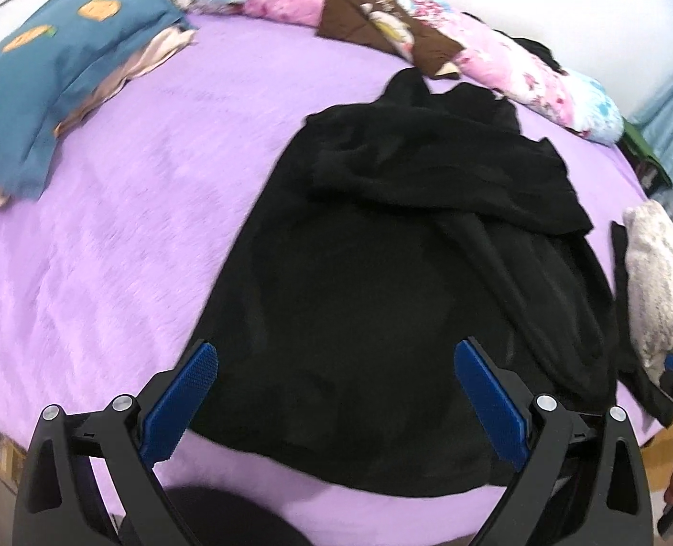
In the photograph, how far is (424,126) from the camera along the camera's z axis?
34.0 cm

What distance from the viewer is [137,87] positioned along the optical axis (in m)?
0.368

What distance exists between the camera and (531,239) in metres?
0.329

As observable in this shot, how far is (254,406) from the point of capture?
0.191 meters

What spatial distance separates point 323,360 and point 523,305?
217 millimetres

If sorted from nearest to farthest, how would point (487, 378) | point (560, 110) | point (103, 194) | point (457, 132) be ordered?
point (487, 378), point (103, 194), point (457, 132), point (560, 110)

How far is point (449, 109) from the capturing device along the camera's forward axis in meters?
0.465

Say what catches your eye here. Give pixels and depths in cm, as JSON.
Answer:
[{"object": "purple bed cover", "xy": [123, 216], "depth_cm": 24.3}, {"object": "large black fleece garment", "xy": [385, 264], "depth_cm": 26.7}]

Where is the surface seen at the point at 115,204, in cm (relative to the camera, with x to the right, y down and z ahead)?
(-24.1, -7.4, 24.7)

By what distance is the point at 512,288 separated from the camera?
271 millimetres

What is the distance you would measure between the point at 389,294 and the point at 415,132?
0.219m

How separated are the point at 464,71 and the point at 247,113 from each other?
2.475 ft

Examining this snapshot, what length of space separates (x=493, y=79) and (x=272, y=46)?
0.688 metres

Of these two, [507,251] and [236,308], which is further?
[507,251]

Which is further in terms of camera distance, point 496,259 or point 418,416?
point 496,259

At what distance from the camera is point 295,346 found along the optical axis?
217 mm

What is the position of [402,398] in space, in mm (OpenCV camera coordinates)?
(52, 99, 214)

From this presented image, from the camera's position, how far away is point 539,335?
0.843 feet
